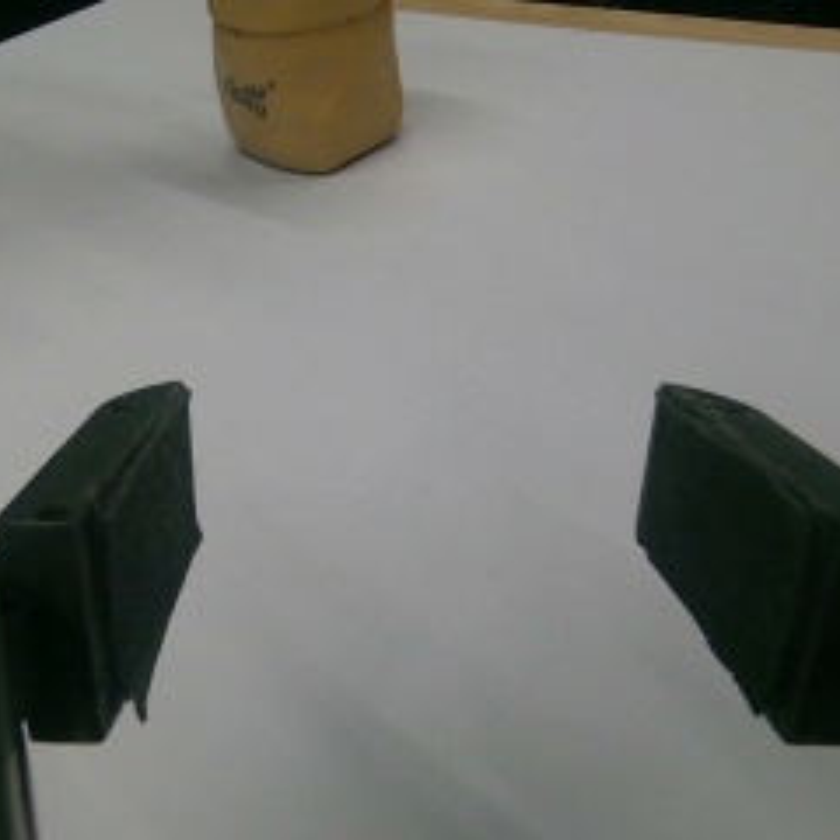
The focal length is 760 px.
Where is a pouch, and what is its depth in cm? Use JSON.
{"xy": [306, 82], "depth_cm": 29.7}
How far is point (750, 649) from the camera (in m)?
0.079
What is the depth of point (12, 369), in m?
0.250
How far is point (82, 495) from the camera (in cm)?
7.3
